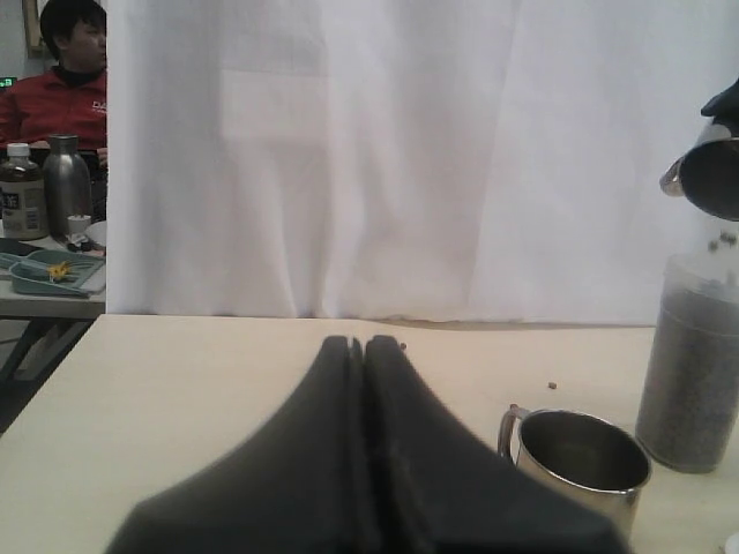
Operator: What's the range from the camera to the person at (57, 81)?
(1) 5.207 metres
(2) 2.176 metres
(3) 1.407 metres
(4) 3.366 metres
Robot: 3
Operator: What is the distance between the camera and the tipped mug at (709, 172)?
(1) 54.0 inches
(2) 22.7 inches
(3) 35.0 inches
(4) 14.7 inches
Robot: 4
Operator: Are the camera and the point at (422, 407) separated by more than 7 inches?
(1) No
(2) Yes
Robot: 1
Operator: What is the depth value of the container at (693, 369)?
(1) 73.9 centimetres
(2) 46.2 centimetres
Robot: 2
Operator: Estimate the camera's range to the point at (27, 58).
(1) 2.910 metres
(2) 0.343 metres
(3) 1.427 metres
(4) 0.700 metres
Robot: 1
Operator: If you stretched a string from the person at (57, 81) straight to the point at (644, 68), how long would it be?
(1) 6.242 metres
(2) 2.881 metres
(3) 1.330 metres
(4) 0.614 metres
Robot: 3
